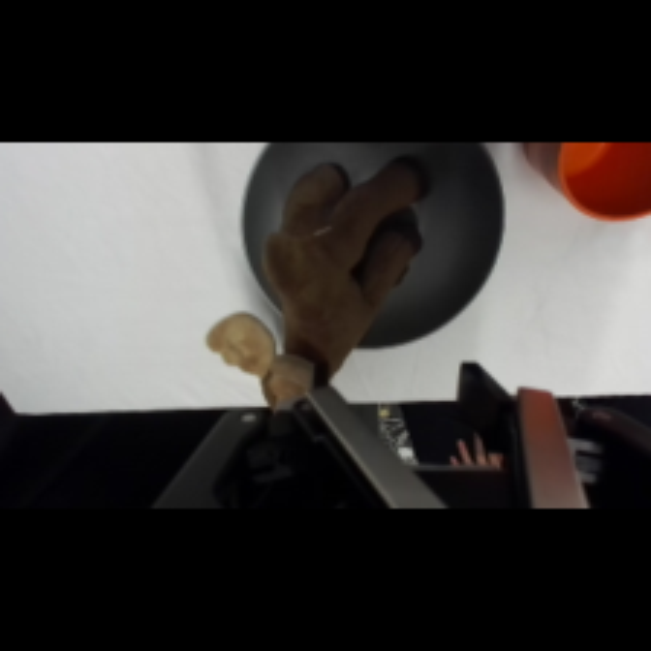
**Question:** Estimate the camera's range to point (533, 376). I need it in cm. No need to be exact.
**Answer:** Approximately 35 cm.

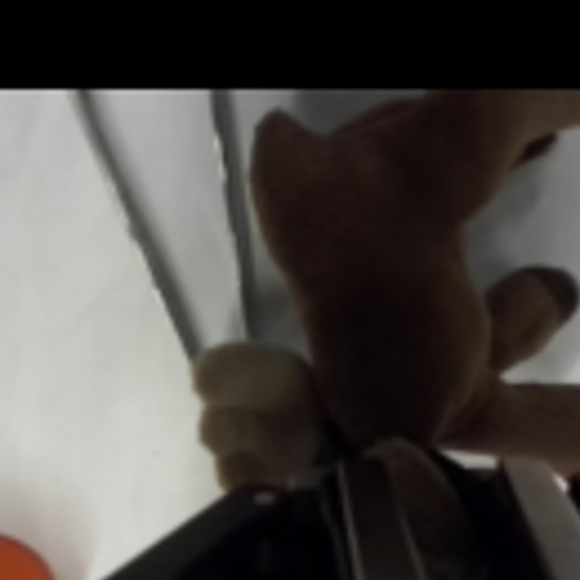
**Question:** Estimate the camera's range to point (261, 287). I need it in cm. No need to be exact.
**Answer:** Approximately 22 cm.

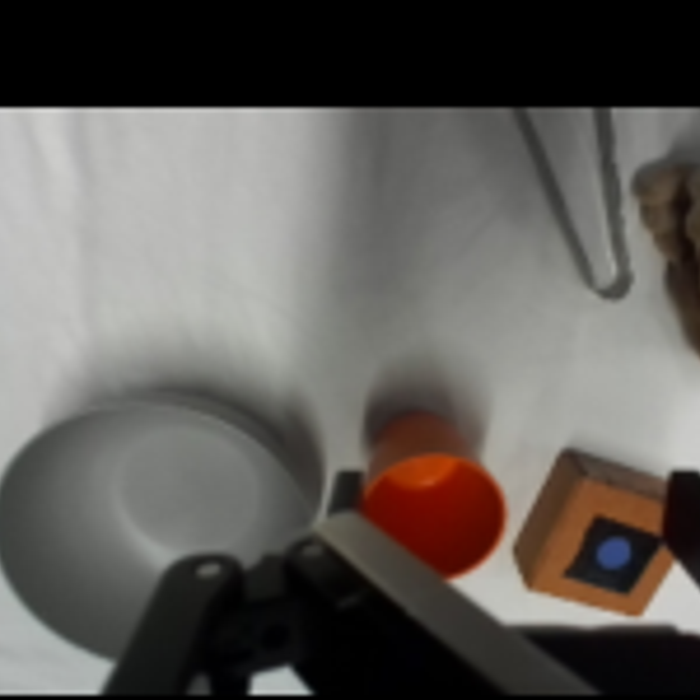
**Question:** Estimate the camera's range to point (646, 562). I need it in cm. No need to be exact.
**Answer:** Approximately 34 cm.

